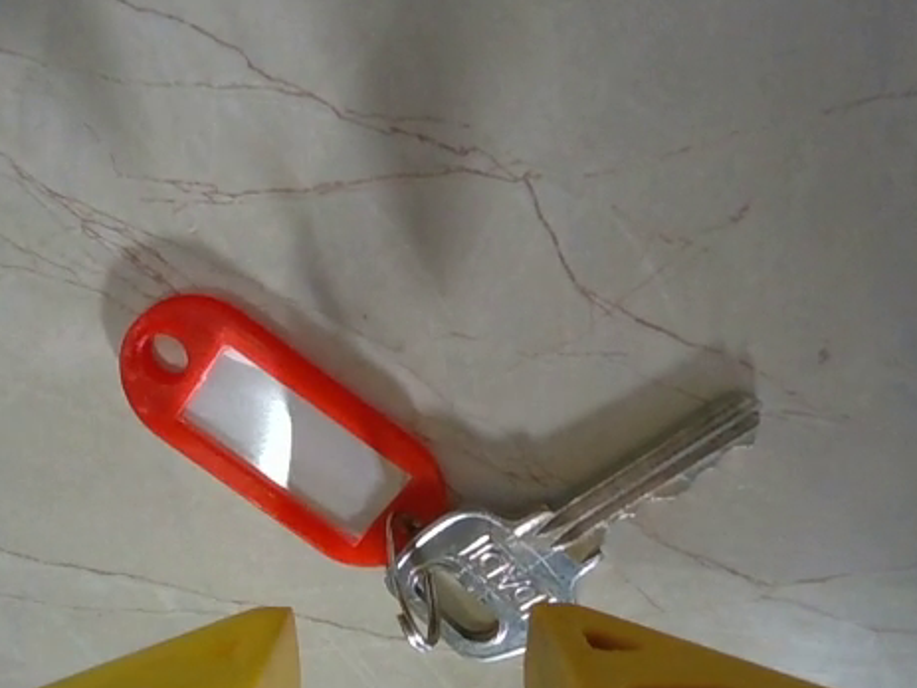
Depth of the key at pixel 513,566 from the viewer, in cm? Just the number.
10.7
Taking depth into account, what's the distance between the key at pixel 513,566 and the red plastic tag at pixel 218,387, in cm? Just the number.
4.7
